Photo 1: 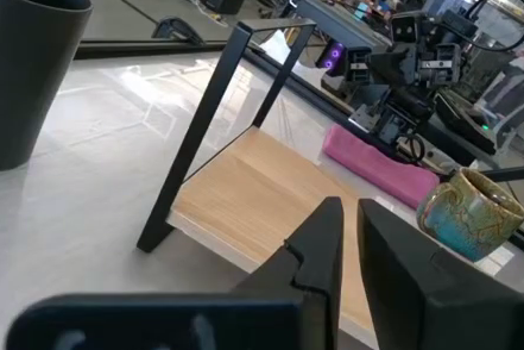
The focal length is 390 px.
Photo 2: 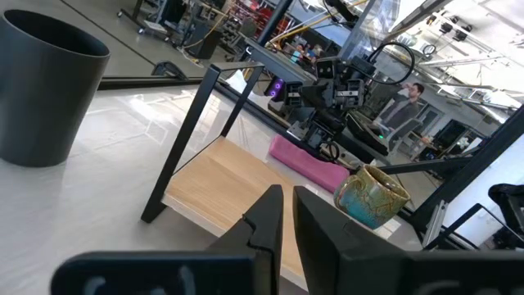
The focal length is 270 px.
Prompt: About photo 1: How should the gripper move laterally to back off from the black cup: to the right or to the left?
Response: right

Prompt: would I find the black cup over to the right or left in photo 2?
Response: left

